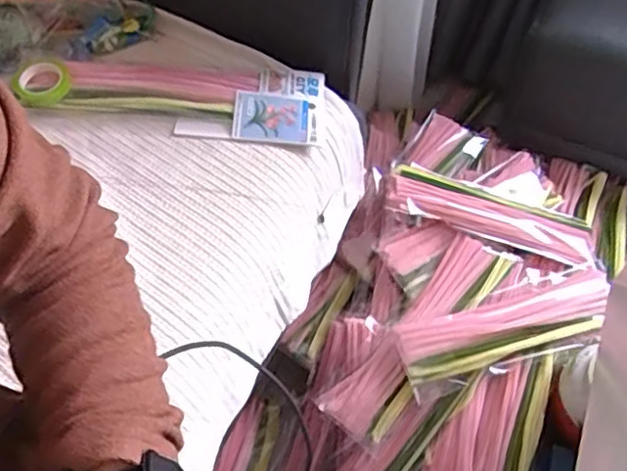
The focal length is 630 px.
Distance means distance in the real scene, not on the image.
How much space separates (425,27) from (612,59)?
0.318 m

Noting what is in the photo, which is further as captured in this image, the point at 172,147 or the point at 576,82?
the point at 576,82

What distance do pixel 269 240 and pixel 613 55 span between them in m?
0.667

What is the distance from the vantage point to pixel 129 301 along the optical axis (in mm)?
365

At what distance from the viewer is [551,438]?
807mm

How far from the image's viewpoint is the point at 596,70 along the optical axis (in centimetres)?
100.3

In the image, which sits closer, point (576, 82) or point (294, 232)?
point (294, 232)

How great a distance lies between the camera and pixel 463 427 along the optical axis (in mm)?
787

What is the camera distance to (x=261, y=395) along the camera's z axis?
94.3 cm

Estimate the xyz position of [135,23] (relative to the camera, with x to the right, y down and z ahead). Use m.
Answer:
(-0.227, -0.271, 0.800)

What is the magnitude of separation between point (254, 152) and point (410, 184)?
0.258 m

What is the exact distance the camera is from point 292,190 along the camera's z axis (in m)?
0.713

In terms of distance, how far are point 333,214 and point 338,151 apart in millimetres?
78

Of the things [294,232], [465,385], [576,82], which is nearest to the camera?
[294,232]

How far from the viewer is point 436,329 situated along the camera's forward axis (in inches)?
31.25

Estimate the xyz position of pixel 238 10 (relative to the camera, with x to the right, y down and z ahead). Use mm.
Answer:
(-106, -318, 884)

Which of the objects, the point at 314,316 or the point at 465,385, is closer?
the point at 465,385

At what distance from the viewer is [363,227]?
3.129 feet

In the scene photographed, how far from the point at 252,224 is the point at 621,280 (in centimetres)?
54.2

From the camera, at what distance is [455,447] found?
784 mm

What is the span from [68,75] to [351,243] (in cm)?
44.2

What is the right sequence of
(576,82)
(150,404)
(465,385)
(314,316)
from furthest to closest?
(576,82)
(314,316)
(465,385)
(150,404)

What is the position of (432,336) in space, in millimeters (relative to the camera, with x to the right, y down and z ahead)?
(148, 124, 790)
